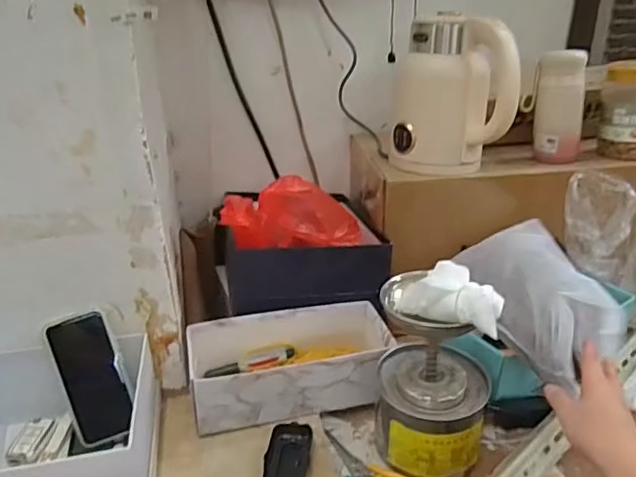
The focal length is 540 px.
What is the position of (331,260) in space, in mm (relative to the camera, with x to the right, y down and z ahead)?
(20, 33, 830)

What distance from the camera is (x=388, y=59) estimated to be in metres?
0.958

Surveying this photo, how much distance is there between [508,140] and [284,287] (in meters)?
0.485

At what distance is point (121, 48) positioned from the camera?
56.7 centimetres

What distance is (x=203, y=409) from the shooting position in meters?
0.698

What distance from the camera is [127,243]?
26.44 inches

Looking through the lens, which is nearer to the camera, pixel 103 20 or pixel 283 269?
pixel 103 20

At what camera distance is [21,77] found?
1.840 feet

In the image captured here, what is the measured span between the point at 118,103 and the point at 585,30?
0.871 m

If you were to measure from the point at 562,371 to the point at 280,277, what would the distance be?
1.311 ft

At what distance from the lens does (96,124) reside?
0.597 metres

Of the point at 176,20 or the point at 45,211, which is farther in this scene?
the point at 176,20

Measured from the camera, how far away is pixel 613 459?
1.424 feet

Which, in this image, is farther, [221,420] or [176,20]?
[176,20]

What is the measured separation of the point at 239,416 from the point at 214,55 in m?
0.584

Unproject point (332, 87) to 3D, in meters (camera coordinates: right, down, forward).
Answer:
(0.026, -0.276, 0.991)

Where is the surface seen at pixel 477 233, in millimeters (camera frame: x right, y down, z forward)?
(294, -10, 1002)

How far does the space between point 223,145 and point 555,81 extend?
0.565 metres

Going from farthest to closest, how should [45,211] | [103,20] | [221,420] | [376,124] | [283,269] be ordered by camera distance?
[376,124]
[283,269]
[221,420]
[45,211]
[103,20]

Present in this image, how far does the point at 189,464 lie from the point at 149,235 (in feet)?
0.938

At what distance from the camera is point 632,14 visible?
3.552ft

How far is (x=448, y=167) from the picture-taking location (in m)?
0.841

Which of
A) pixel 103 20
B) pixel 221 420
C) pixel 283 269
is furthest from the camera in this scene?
pixel 283 269
